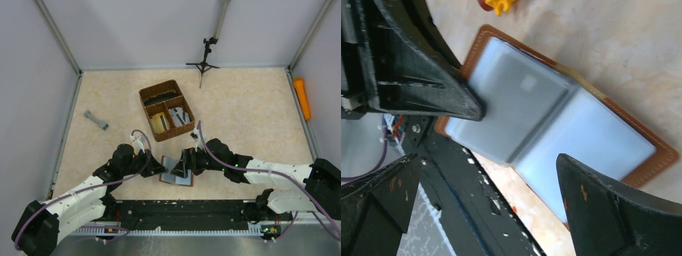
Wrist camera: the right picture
What forward advance puts the fingertips level with the card holder seen at 567,124? -> Roughly 3cm.
Is the card holder seen at 567,124 leftward or rightward of the gripper? -> Right.
